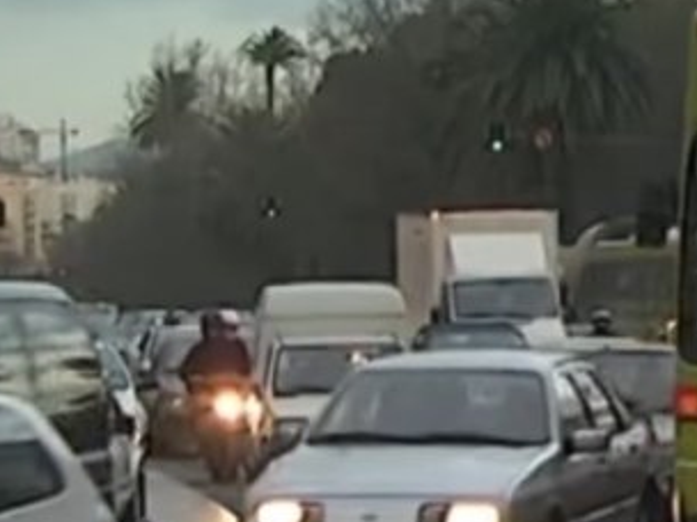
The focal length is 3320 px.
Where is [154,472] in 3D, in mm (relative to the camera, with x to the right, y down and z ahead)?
(-2070, 2266, 35757)

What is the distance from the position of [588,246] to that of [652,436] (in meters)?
33.8

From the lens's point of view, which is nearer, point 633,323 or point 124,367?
point 124,367

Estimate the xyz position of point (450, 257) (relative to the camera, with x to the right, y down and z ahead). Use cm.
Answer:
(163, -5, 5320)

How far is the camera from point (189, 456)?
3765 cm

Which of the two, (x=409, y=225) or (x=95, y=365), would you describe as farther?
(x=409, y=225)

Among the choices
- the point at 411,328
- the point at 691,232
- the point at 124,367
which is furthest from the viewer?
the point at 411,328

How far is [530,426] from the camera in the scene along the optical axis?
61.5 feet

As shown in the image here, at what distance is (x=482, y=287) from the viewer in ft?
172

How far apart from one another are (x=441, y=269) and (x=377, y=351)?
778 inches

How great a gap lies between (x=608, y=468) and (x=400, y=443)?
1.70 meters

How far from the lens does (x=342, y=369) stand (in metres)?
32.1

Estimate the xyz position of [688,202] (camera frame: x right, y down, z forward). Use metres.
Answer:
(1.57, -0.27, 15.25)

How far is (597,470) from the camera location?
63.2 ft

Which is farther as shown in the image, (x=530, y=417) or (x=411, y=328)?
(x=411, y=328)

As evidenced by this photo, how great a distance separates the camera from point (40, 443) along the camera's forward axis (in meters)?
11.2

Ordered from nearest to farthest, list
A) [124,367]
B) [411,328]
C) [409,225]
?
[124,367] < [411,328] < [409,225]

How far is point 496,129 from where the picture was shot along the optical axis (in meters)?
79.1

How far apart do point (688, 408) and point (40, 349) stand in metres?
4.24

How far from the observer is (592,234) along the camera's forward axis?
58852 mm

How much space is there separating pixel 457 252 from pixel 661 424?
90.0 ft

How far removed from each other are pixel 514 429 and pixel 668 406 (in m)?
8.09

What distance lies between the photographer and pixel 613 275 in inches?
2031
